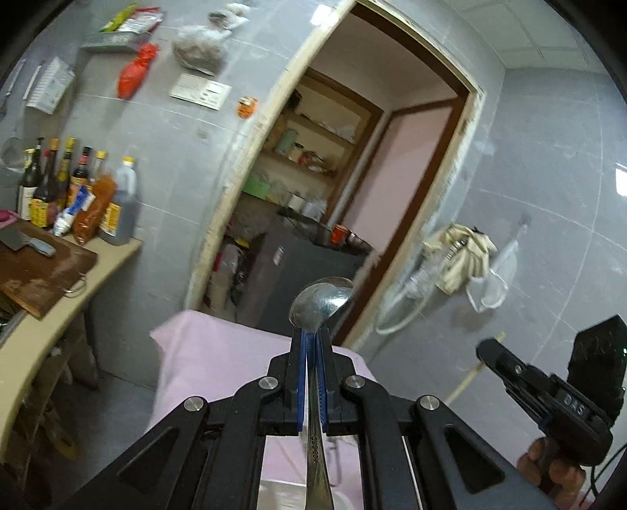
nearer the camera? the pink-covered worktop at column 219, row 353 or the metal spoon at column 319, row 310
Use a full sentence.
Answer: Of the pink-covered worktop at column 219, row 353 and the metal spoon at column 319, row 310, nearest the camera position is the metal spoon.
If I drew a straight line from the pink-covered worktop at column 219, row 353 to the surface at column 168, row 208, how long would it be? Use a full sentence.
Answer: The pink-covered worktop at column 219, row 353 and the surface at column 168, row 208 are 19 in apart.
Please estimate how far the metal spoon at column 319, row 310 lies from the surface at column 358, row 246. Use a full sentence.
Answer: The metal spoon at column 319, row 310 and the surface at column 358, row 246 sit about 51 in from each other.
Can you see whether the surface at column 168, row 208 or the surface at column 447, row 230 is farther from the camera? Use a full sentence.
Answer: As for the surface at column 168, row 208 and the surface at column 447, row 230, the farther away is the surface at column 447, row 230.
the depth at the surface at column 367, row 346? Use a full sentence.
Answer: The estimated depth of the surface at column 367, row 346 from the camera is 42 in.
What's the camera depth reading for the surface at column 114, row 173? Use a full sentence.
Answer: The range from the camera to the surface at column 114, row 173 is 19 in.
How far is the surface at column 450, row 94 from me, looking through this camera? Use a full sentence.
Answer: By my estimate, the surface at column 450, row 94 is 41 in from the camera.
